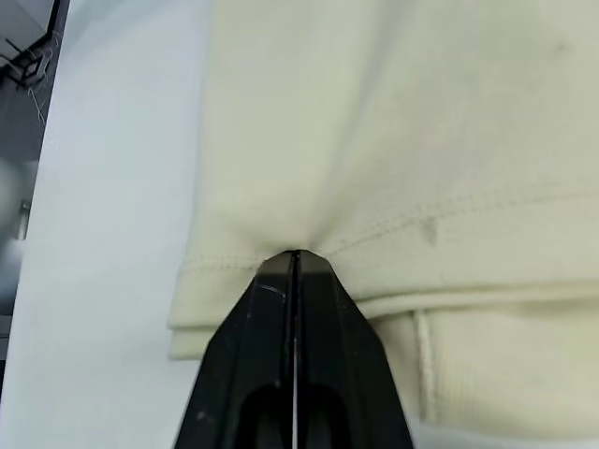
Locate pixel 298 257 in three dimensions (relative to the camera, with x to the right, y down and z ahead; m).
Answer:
(0.000, 0.005, 0.074)

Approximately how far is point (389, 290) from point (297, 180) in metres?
0.051

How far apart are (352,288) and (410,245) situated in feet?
0.064

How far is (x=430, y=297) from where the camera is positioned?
0.070 m

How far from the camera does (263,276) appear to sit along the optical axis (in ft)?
0.238

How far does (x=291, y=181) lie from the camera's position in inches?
4.02

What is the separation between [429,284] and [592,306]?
0.123ft

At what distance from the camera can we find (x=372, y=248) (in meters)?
0.082

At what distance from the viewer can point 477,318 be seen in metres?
0.068

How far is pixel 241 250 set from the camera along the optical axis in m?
0.096

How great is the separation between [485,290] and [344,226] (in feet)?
0.133

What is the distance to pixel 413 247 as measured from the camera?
76 mm

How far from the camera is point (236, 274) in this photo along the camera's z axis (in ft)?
0.308

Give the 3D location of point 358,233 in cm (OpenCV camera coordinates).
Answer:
(1.8, -0.2, 8.6)

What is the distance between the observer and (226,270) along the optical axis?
9.5cm

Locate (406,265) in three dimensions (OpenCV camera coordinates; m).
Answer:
(0.028, 0.007, 0.075)
